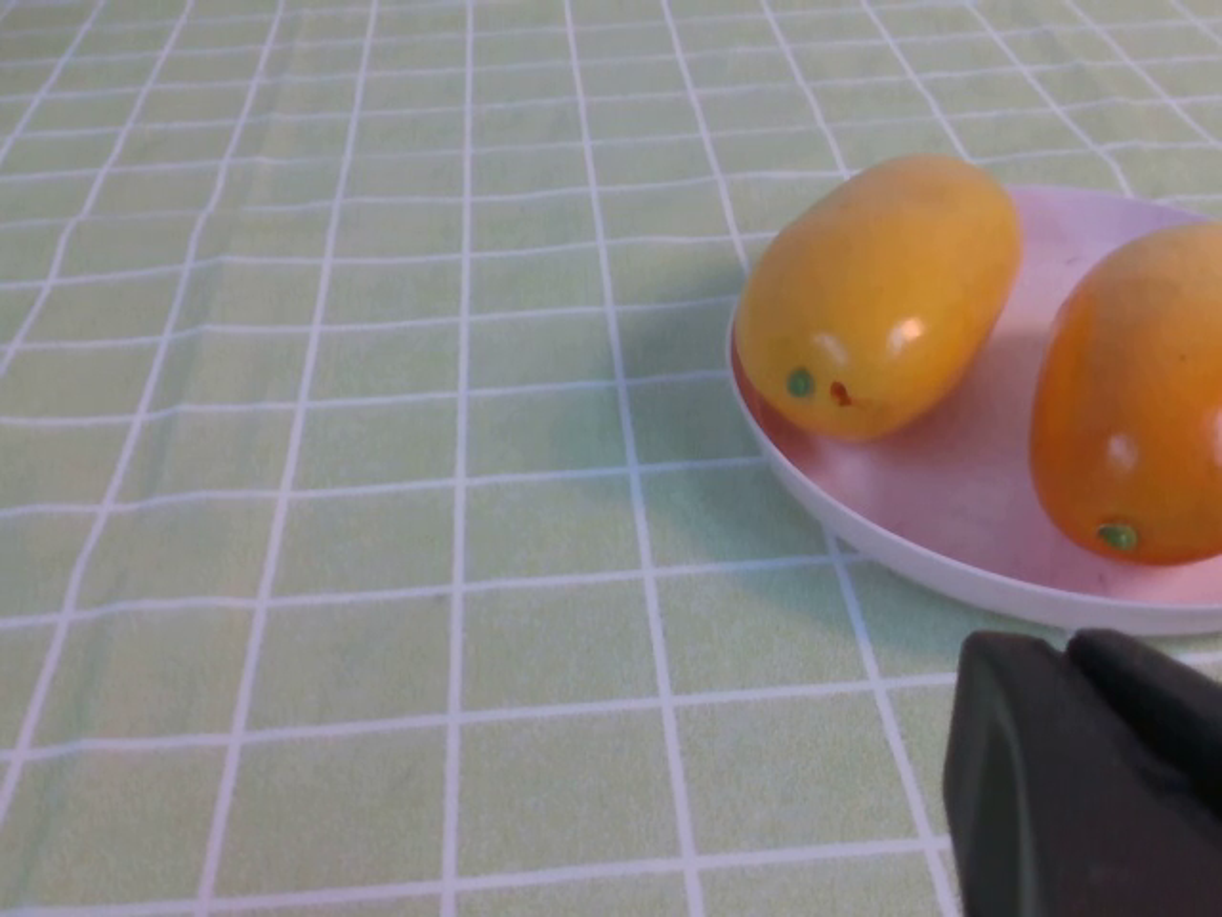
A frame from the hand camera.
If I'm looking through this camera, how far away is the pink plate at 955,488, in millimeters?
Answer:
301 millimeters
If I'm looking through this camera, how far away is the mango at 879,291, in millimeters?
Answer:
270 millimeters
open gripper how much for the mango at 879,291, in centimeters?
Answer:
5.7 centimeters
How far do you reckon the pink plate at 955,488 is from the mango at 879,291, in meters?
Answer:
0.062 meters
